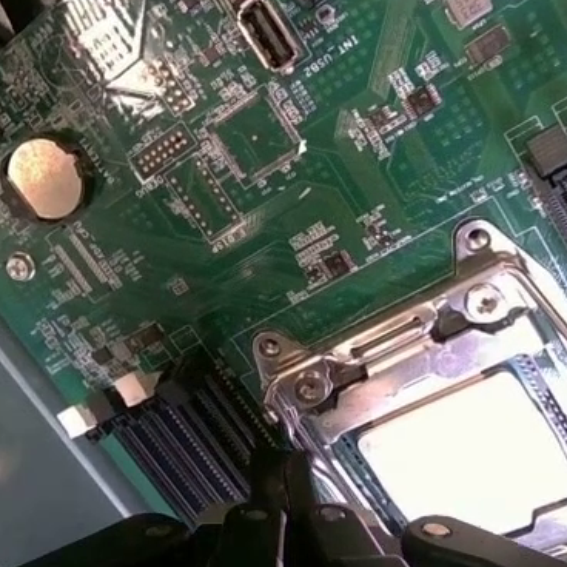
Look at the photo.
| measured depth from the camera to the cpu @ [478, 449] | 0.145 m |
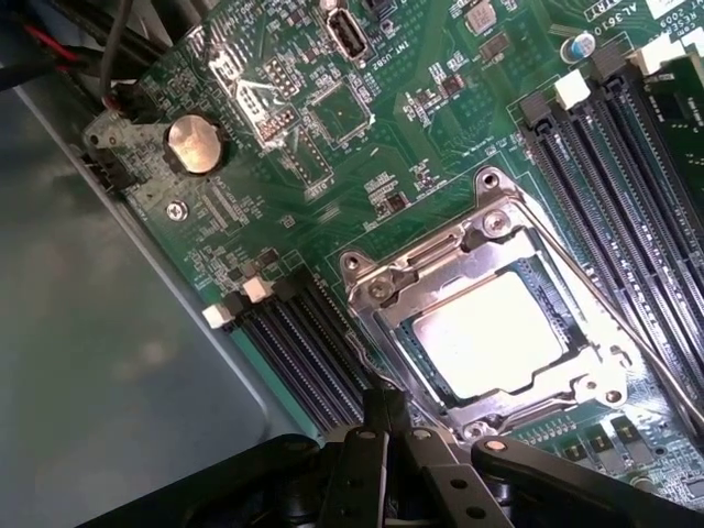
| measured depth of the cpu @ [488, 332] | 0.153 m |
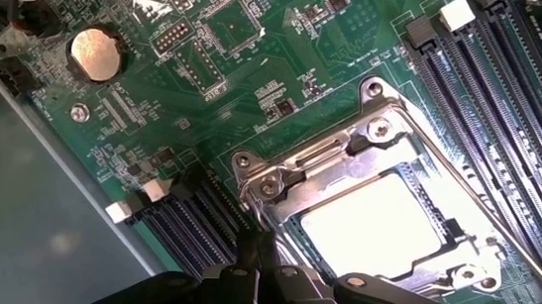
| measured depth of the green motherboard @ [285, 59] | 0.139 m |
